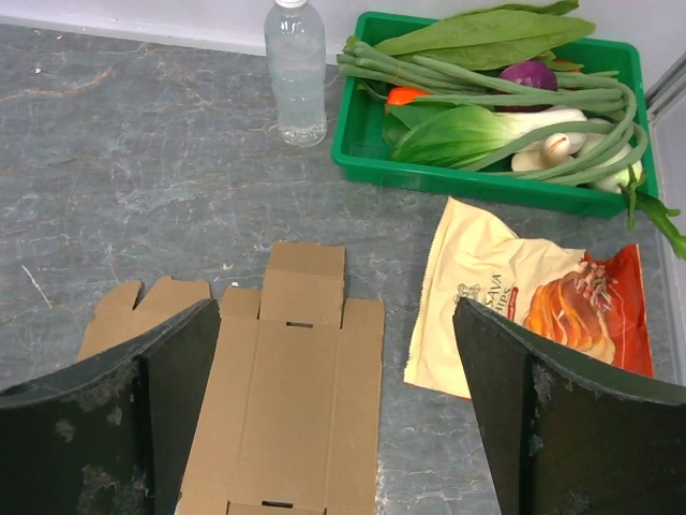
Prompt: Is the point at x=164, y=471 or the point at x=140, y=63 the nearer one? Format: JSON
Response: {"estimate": "point at x=164, y=471"}

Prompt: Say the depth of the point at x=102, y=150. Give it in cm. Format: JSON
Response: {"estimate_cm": 55}

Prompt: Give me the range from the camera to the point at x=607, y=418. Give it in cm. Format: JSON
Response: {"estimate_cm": 7}

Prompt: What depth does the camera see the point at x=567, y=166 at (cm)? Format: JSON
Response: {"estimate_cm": 47}

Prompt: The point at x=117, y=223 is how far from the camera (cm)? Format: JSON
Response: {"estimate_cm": 51}

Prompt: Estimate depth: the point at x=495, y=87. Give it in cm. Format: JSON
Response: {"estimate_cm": 50}

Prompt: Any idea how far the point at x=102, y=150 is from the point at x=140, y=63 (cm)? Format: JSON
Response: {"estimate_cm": 15}

